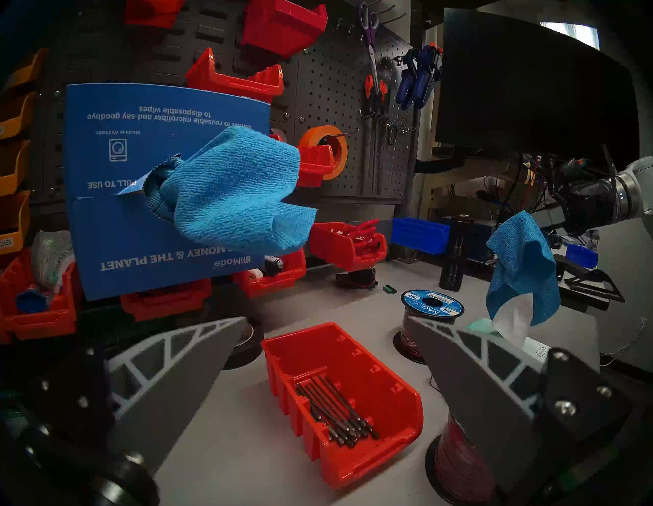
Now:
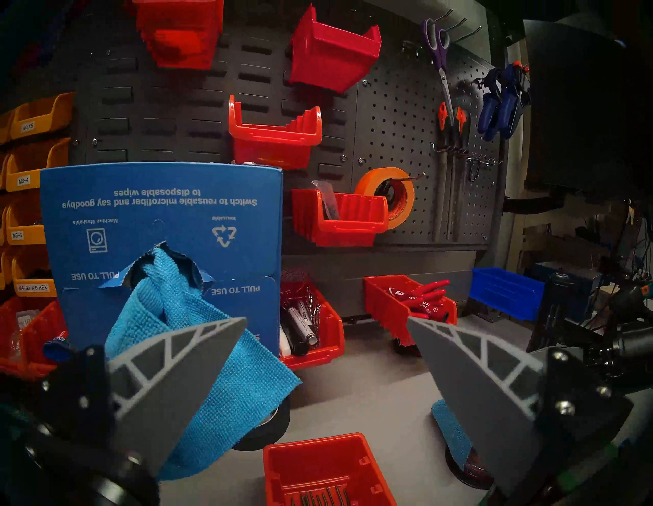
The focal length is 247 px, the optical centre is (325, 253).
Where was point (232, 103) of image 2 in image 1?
[211, 54]
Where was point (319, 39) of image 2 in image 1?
[279, 10]
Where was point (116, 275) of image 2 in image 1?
[134, 182]
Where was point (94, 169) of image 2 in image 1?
[122, 88]
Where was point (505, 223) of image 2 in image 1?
[417, 183]
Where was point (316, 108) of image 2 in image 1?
[278, 66]
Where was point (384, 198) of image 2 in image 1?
[329, 147]
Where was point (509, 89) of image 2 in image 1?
[423, 67]
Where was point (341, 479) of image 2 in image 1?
[321, 369]
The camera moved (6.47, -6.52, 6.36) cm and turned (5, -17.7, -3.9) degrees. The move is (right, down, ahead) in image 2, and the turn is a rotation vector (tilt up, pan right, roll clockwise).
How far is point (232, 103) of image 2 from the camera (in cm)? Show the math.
Match in image 1: (211, 54)
Lens distortion: too large to triangulate
Depth by eye ≈ 24.4 cm
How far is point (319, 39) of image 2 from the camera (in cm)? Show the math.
Match in image 1: (279, 10)
Lens distortion: too large to triangulate
Depth by eye ≈ 27.8 cm
